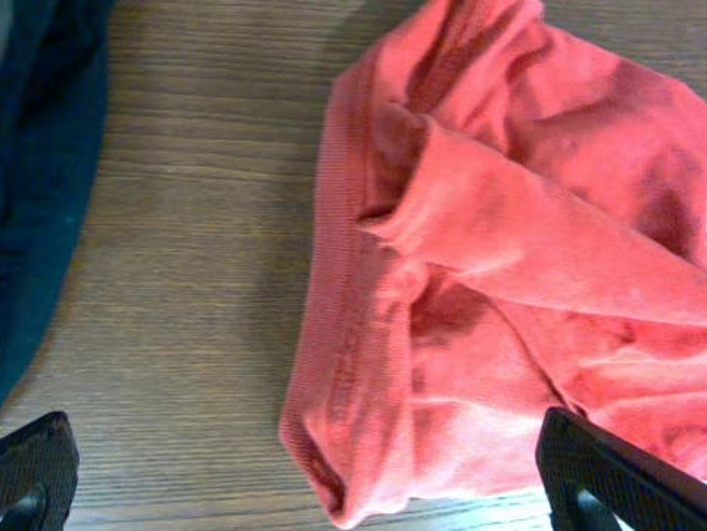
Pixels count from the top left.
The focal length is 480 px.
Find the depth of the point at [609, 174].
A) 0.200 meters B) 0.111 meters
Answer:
A
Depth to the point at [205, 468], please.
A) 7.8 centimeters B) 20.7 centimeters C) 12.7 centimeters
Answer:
B
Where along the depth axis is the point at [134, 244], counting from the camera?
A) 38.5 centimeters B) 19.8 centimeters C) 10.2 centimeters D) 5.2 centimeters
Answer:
B
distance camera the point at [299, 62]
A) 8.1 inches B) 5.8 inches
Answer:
A
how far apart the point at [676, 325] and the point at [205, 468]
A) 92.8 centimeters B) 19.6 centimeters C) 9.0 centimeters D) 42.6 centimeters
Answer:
B
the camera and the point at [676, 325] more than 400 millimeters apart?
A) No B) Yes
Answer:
A
